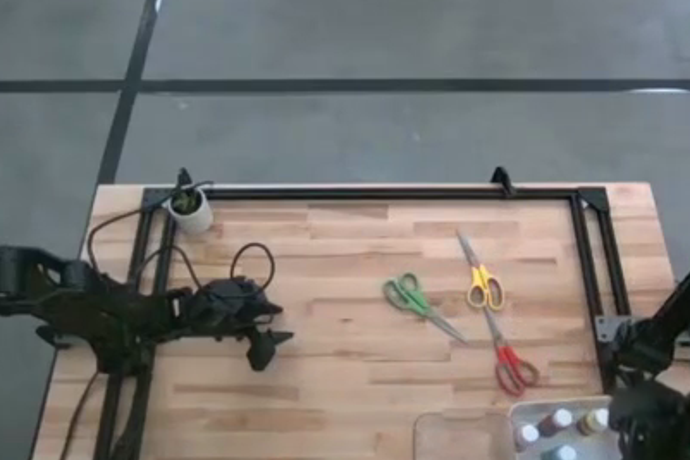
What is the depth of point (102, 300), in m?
0.77
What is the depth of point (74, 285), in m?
0.72
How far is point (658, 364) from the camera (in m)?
0.88
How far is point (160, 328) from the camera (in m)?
0.87
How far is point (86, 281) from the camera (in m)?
0.73
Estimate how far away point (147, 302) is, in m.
0.86
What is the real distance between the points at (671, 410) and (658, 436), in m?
0.04
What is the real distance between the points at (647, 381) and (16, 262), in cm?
83.0
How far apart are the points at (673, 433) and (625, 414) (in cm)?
5.4
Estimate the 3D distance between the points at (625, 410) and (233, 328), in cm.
63.1
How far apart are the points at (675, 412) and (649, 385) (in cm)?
9.5
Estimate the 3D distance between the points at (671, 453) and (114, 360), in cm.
82.5
